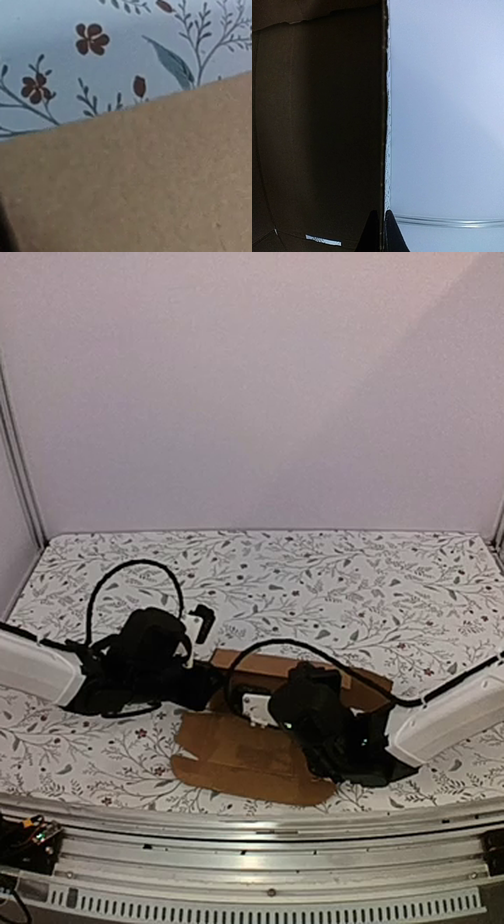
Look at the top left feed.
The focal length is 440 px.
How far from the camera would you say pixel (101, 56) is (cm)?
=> 18.8
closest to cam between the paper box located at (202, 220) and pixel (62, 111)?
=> paper box located at (202, 220)
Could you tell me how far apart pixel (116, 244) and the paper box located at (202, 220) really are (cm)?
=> 1.5
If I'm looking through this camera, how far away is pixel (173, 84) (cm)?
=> 20.1
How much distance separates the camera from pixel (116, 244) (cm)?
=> 6.5
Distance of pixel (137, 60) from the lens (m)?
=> 0.196
